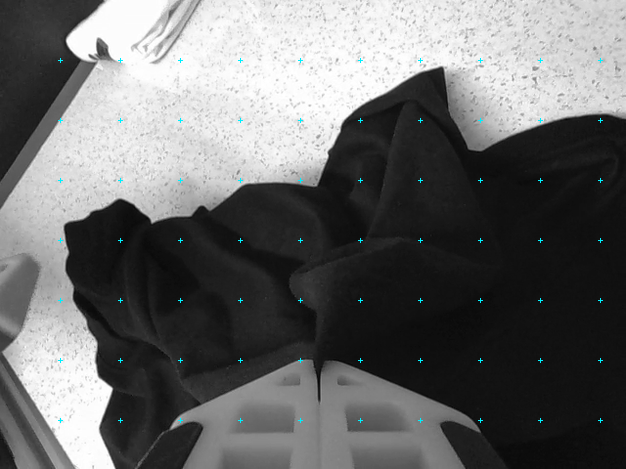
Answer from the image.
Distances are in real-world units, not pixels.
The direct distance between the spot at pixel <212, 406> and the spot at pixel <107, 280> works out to 25 cm.
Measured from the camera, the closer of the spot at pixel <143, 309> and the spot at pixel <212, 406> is the spot at pixel <212, 406>.
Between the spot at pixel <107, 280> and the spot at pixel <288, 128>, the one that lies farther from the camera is the spot at pixel <288, 128>.
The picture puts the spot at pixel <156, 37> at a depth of 48 cm.
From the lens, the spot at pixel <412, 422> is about 6 cm away.
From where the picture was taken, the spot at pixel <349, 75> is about 35 cm away.
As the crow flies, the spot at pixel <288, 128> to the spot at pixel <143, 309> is 21 cm.
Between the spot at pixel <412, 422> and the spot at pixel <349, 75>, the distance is 34 cm.
